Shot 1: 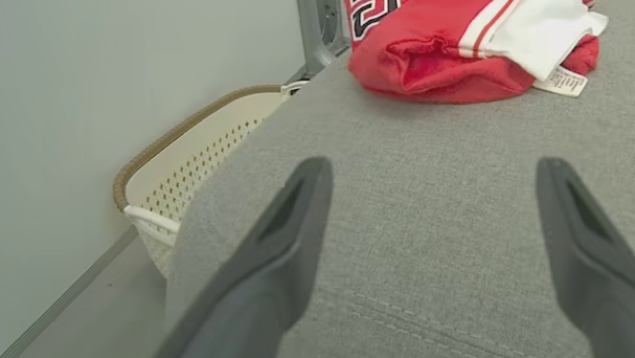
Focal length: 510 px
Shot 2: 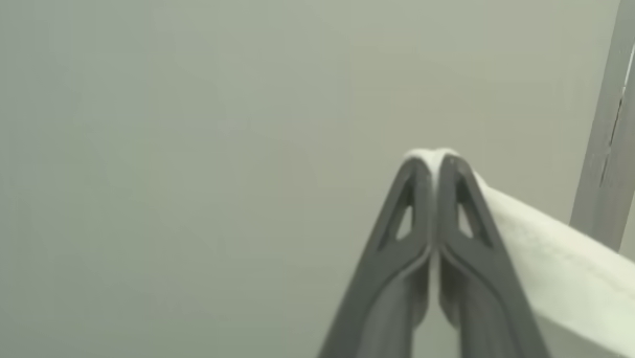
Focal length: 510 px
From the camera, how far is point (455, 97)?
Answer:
0.534 m
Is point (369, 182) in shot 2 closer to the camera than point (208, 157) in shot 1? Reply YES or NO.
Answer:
YES
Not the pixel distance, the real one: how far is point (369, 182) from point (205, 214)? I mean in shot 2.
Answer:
0.175 m
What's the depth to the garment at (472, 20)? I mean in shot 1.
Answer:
0.337 m
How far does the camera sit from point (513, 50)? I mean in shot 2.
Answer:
0.520 m
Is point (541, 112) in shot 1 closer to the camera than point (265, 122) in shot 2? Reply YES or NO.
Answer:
YES
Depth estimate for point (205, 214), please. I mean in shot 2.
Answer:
0.571 m
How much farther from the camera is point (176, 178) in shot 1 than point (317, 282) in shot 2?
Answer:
0.103 m
